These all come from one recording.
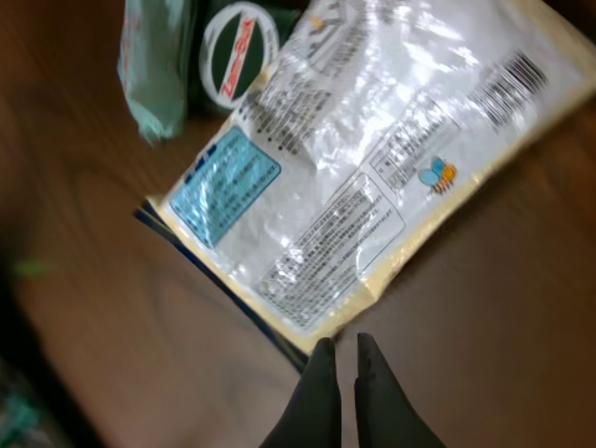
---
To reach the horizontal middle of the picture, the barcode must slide left.
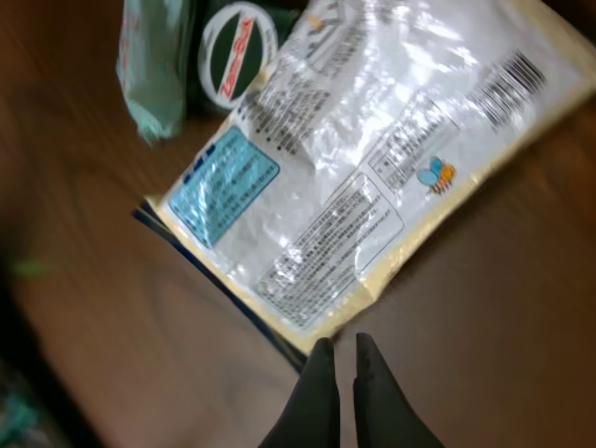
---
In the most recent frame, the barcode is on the right.
